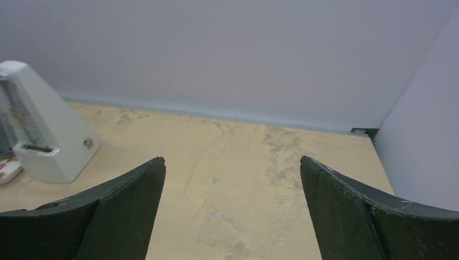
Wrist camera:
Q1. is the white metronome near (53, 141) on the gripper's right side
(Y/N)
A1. N

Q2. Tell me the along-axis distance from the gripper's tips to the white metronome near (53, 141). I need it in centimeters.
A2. 17.4 cm

